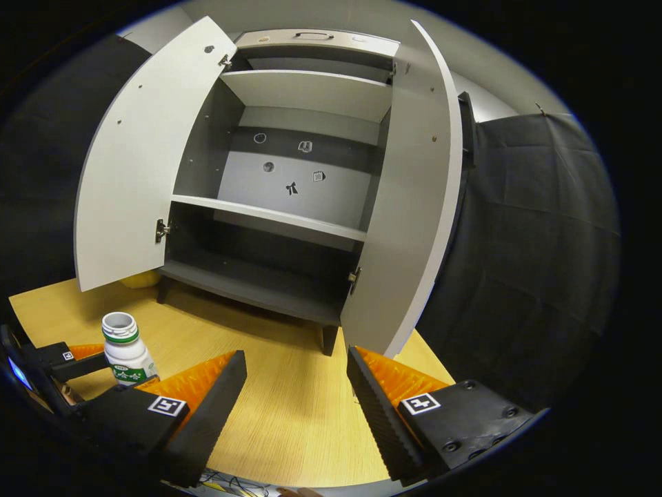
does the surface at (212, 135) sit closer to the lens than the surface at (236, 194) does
Yes.
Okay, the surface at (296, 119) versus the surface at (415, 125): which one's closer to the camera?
Looks like the surface at (415, 125).
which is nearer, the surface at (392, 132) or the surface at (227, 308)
The surface at (392, 132) is closer.
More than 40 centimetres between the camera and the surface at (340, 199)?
Yes.
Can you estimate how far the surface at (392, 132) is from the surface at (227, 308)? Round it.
Approximately 68 centimetres.
